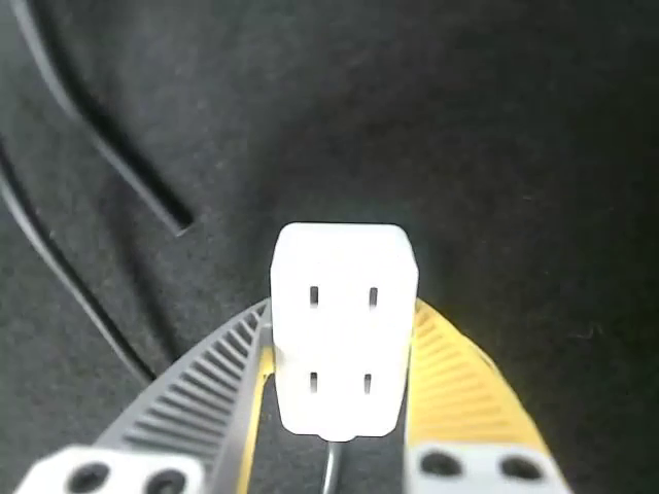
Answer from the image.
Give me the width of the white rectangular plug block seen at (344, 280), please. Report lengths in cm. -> 3.0
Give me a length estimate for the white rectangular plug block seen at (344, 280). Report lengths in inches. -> 2.1
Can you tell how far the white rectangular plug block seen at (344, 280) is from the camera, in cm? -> 9.6
